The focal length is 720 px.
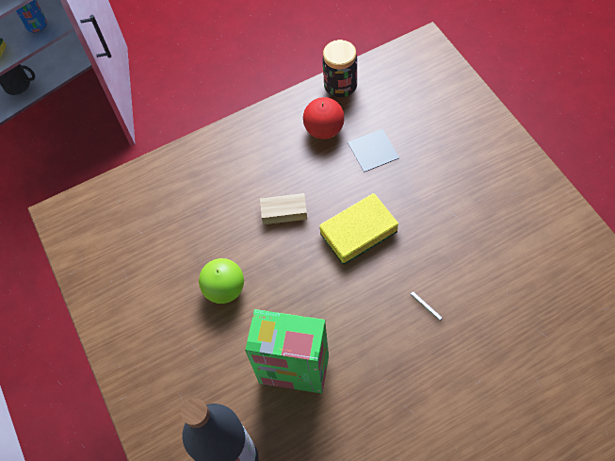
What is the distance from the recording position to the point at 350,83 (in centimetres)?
135.0

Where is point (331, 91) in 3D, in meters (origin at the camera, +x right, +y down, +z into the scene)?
(0.047, -0.265, 1.370)

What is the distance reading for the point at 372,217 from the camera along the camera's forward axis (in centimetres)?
122.2

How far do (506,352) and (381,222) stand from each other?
29.1 cm

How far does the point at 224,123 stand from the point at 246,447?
2.133 ft

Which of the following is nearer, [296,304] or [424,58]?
[296,304]

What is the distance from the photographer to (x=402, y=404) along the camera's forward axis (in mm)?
1103

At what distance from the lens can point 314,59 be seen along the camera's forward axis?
223.8cm

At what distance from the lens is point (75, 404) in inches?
69.72

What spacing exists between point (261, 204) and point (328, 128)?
7.26 inches

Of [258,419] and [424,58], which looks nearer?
[258,419]

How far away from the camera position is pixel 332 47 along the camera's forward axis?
4.320 feet

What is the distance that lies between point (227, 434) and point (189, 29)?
1.724 m

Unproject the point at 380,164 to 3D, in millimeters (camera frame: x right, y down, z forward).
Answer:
(132, -120, 1305)

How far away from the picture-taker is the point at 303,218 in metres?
1.259

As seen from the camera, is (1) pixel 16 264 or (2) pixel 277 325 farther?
(1) pixel 16 264

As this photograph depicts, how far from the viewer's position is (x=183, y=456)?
108.6cm
